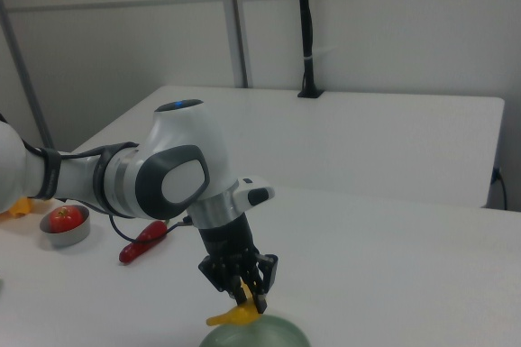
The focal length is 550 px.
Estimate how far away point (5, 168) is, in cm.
53.5
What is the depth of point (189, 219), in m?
0.800
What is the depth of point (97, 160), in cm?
74.1
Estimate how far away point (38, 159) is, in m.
0.679
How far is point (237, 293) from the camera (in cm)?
87.9
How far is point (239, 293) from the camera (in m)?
0.882
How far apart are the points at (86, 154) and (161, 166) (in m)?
0.136
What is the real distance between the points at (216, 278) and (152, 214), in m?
0.229
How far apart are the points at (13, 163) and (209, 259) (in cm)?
38.7
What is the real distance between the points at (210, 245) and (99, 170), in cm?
19.5
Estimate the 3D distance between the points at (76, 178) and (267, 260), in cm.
30.1
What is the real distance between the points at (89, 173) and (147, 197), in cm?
11.3
